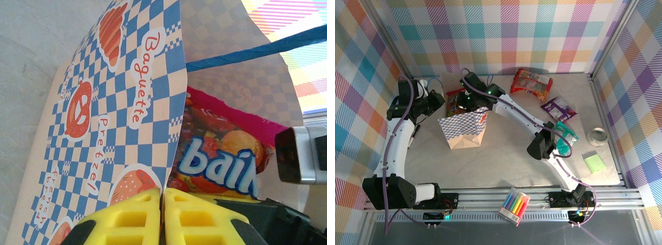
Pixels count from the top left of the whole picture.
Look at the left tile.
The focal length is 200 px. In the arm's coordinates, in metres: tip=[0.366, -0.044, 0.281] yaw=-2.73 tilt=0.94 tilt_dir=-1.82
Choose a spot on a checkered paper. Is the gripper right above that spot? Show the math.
Checkered paper: pixel (118, 102)
Where the gripper would land: (115, 192)
Offset right in the picture ≈ -0.003 m
Offset up in the picture ≈ 0.058 m
Picture right, in the arm's axes = (cos(yaw), sin(yaw)) = (cos(-2.73), sin(-2.73)) = (-0.916, -0.400)
Picture up, in the arm's axes = (-sin(yaw), cos(yaw)) = (0.400, -0.916)
Move = offset right × picture right + offset up × picture up = -0.003 × (-0.916, -0.400) + 0.058 × (0.400, -0.916) = (0.026, -0.052) m
Goal = tip + move = (0.366, -0.044) + (0.026, -0.052) = (0.392, -0.096) m
Length of the move = √(0.026² + (-0.052)²) = 0.058 m
Lined up (within 0.02 m)? 0.058 ≥ 0.02, so no
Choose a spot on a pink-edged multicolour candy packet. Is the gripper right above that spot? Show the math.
Pink-edged multicolour candy packet: pixel (224, 158)
Where the gripper would land: (115, 192)
Offset right in the picture ≈ 0.076 m
Offset up in the picture ≈ 0.021 m
Picture right, in the arm's axes = (cos(yaw), sin(yaw)) = (cos(-2.73), sin(-2.73)) = (-0.916, -0.400)
Picture up, in the arm's axes = (-sin(yaw), cos(yaw)) = (0.400, -0.916)
Move = offset right × picture right + offset up × picture up = 0.076 × (-0.916, -0.400) + 0.021 × (0.400, -0.916) = (-0.061, -0.050) m
Goal = tip + move = (0.366, -0.044) + (-0.061, -0.050) = (0.305, -0.094) m
Length of the move = √((-0.061)² + (-0.050)²) = 0.079 m
Lined up (within 0.02 m)? 0.079 ≥ 0.02, so no
